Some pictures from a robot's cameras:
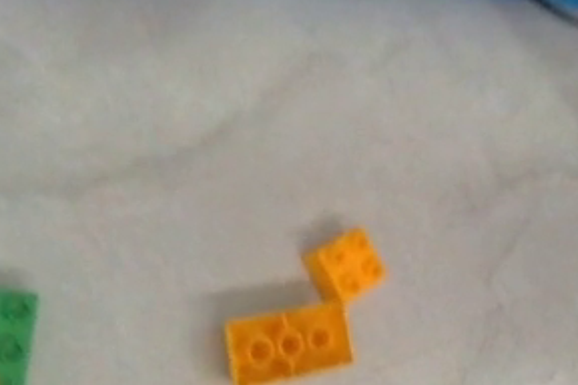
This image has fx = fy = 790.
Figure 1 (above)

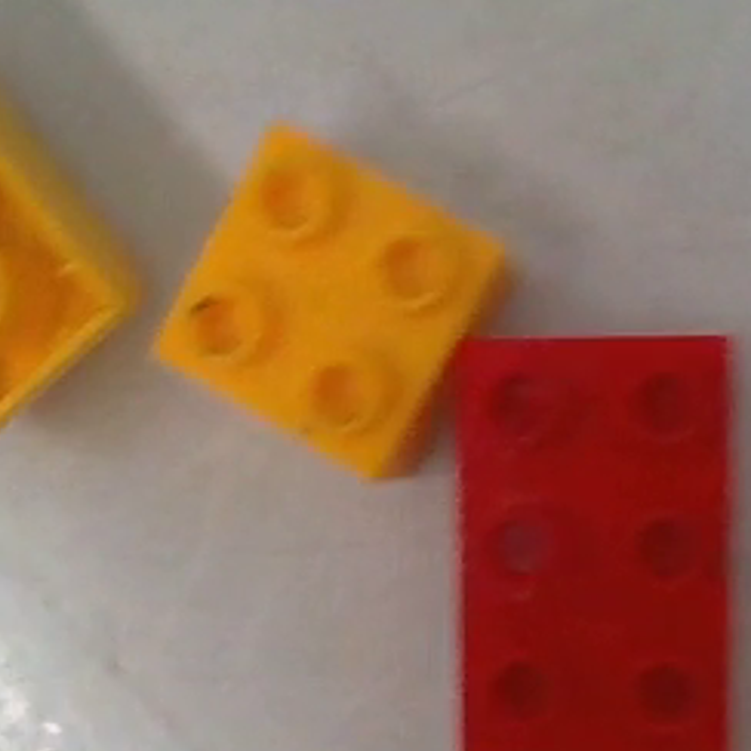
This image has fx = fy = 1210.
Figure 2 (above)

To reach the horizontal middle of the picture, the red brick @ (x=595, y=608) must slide left.
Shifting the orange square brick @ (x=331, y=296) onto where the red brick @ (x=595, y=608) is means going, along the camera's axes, 3.0 centimeters to the right, 3.6 centimeters down and 0.5 centimeters back.
